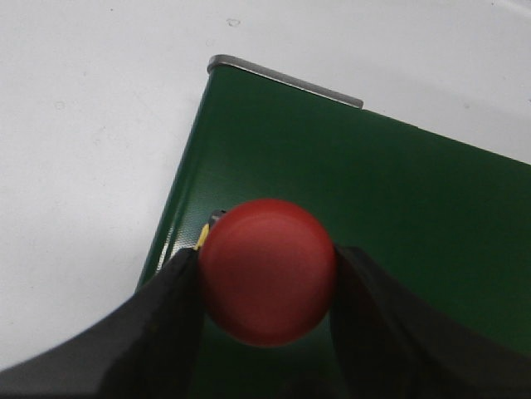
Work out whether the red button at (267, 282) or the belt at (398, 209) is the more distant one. belt
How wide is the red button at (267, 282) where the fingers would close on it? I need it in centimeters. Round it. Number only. 4
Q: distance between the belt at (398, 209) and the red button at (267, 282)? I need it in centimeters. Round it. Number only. 11
